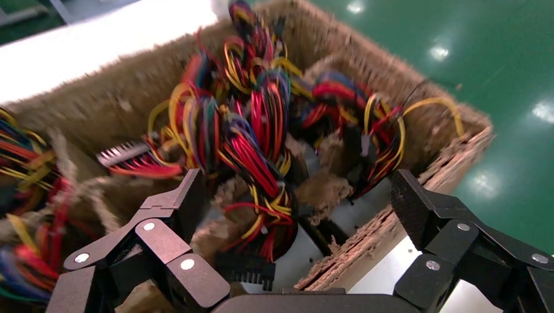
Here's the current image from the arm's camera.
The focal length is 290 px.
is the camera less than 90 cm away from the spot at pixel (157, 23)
Yes

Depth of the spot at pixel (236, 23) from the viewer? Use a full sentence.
The depth of the spot at pixel (236, 23) is 28.1 cm.

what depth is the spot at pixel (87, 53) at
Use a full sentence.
Looking through the camera, the spot at pixel (87, 53) is about 64.7 cm away.

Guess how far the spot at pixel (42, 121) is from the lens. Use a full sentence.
The z-distance from the camera to the spot at pixel (42, 121) is 24.1 cm.

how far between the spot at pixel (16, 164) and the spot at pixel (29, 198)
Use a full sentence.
distance from the spot at pixel (16, 164) to the spot at pixel (29, 198) is roughly 2.9 cm

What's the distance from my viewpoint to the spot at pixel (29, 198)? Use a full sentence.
The spot at pixel (29, 198) appears at a camera distance of 22.8 cm.

